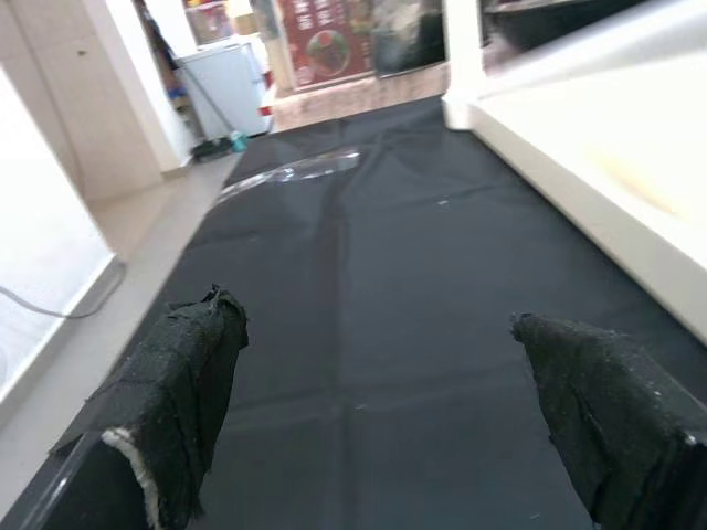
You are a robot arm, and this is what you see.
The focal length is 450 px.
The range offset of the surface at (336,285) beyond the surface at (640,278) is 7.6 cm.
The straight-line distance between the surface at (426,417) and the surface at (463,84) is 38.3 cm.
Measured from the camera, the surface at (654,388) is 6.4 cm away.
